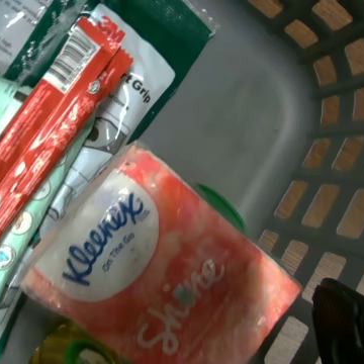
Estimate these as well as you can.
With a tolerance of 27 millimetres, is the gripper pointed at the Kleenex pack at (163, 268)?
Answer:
yep
